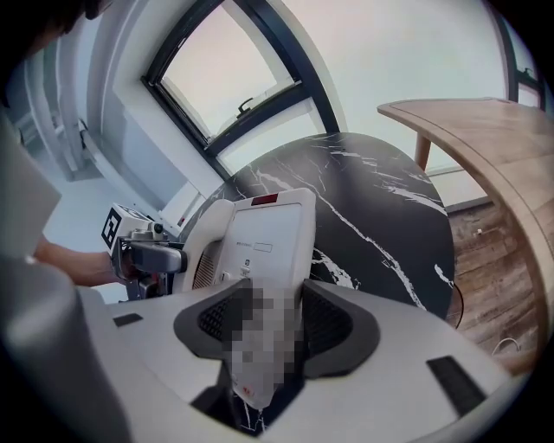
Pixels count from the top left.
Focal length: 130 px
The z-distance from the camera to the point at <254, 125> is 29 in.
From the viewpoint of this photo, the point at <217, 218> is 6 in away.
The point at <293, 240> appears at a camera distance of 4 in.
The distance between the lens and the point at <306, 210> is 4 in.
Relative to the camera, the point at <321, 117> sits at a depth of 23 in.
The distance between the lens and the point at <286, 202> is 5 in.
The straight-line distance between the point at <306, 210> and the point at <217, 218> is 4 in.
